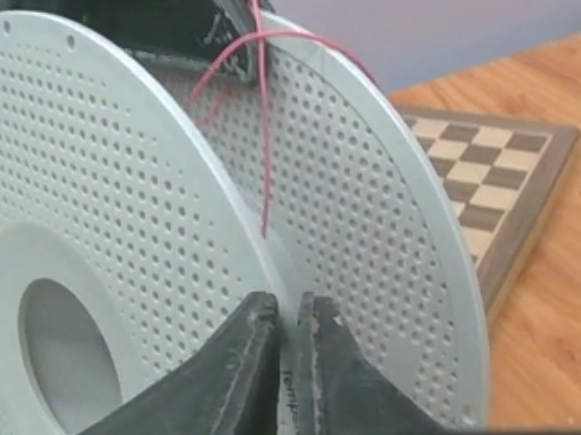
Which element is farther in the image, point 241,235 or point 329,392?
point 241,235

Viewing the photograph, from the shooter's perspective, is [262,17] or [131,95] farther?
[262,17]

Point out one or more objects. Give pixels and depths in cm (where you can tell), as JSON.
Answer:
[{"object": "strand", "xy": [268, 153]}, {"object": "chessboard", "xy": [508, 174], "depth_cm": 62.7}]

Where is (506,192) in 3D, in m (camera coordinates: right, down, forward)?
(0.172, -0.020, 0.606)

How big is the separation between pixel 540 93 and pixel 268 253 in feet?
2.286

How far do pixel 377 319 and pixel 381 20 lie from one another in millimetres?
667

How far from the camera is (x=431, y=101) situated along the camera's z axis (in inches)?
31.71

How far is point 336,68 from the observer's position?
205mm

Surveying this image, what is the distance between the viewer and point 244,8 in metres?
0.222

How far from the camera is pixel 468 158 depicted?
0.657 m

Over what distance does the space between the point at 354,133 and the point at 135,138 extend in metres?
0.063

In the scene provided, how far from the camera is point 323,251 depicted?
0.718 ft

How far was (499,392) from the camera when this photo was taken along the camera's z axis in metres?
0.478

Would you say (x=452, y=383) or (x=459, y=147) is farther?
(x=459, y=147)

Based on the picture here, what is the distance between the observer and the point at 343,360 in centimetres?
10.5

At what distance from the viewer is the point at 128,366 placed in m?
0.191

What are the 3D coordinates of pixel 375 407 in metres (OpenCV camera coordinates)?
(0.010, 0.022, 0.088)

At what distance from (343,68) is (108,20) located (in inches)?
3.61
